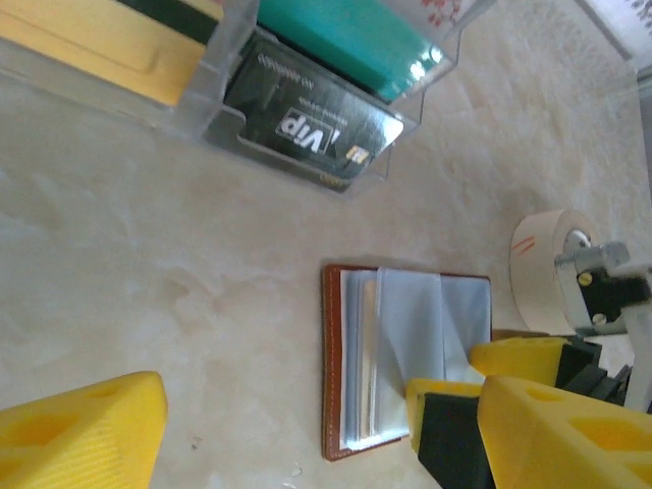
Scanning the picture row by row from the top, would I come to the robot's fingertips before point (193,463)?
Yes.
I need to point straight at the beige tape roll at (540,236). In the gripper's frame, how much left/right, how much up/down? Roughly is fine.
The in-plane displacement from the gripper axis to the beige tape roll at (540,236) amounts to 18 cm to the right and 7 cm down.
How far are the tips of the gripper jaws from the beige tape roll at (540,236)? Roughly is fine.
Around 31 cm to the beige tape roll at (540,236).
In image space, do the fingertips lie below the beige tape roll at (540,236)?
Yes.
